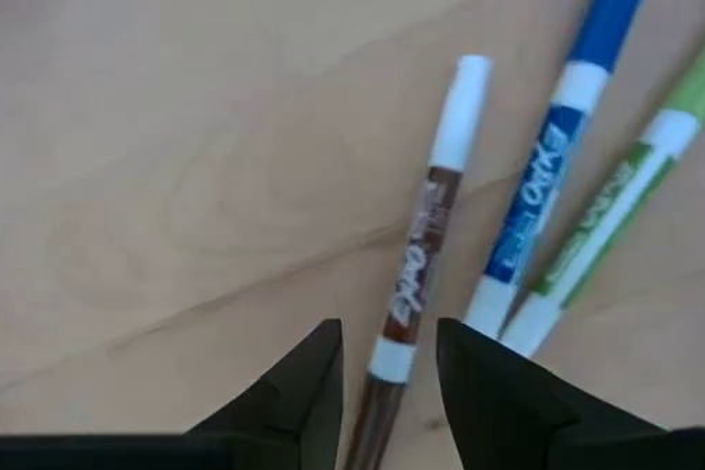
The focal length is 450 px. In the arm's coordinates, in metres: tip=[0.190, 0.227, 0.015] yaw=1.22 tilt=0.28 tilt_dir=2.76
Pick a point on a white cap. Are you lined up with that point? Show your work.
White cap: pixel (461, 115)
Spot straight below the gripper: (381, 325)
Error right in the picture ≈ 0.020 m
Error up in the picture ≈ 0.053 m
Picture right, in the arm's axes = (cos(yaw), sin(yaw)) = (cos(1.22), sin(1.22)) = (0.344, 0.939)
Picture up, in the arm's axes = (-sin(yaw), cos(yaw)) = (-0.939, 0.344)
Move = error right × picture right + error up × picture up = 0.020 × (0.344, 0.939) + 0.053 × (-0.939, 0.344) = (-0.043, 0.037) m
New position = tip + move = (0.190, 0.227) + (-0.043, 0.037) = (0.147, 0.264) m
Length of the move = √((-0.043)² + 0.037²) = 0.057 m
Lined up (within 0.02 m)? 0.057 ≥ 0.02, so no
